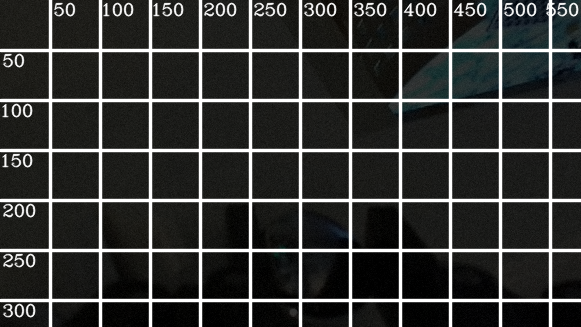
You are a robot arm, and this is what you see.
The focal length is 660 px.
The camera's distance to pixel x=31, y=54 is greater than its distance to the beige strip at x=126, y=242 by 37.7 centimetres.
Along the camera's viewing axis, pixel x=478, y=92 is 217.4 centimetres out.
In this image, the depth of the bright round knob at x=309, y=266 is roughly 16.8 centimetres.
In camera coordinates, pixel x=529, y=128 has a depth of 26.2 centimetres.
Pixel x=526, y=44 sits 199.0 centimetres from the camera.
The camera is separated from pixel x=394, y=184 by 21.5 centimetres.
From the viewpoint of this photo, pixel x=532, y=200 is 24.0 centimetres away.
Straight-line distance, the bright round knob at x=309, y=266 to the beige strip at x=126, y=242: 4.7 centimetres.
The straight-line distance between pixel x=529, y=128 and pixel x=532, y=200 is 3.5 centimetres.
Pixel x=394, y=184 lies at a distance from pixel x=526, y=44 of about 191.4 centimetres.
